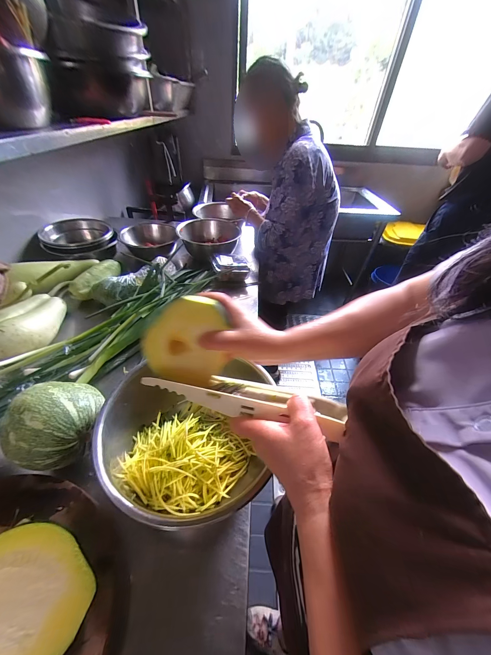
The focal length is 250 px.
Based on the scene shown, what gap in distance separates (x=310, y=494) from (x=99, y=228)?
3.622ft

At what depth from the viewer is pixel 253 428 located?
0.869ft

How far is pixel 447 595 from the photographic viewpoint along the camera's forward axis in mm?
104

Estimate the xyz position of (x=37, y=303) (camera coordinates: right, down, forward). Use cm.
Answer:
(-55.2, -6.4, 66.2)

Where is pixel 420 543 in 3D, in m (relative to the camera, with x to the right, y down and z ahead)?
(0.084, 0.103, 0.119)

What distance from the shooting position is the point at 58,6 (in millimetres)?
666

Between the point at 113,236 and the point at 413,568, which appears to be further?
the point at 113,236

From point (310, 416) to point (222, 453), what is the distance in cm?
22.8

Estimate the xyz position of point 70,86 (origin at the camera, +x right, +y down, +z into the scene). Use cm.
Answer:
(-45.4, -62.5, 64.7)

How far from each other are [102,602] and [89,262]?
811mm

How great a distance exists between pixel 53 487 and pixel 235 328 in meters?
0.354

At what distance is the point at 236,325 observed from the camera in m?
0.330

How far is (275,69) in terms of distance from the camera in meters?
0.756

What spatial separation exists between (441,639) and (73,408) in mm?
430

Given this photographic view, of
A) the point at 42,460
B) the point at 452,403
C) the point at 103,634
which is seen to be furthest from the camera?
the point at 42,460

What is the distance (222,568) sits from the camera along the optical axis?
342 mm

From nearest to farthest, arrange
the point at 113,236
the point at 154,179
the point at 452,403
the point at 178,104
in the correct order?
the point at 452,403, the point at 113,236, the point at 178,104, the point at 154,179

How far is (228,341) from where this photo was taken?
31.5 centimetres

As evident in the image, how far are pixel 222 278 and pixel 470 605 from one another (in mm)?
788

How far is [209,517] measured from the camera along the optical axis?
288 mm

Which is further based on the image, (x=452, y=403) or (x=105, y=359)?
(x=105, y=359)

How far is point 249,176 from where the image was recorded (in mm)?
2084

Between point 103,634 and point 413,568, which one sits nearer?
point 413,568
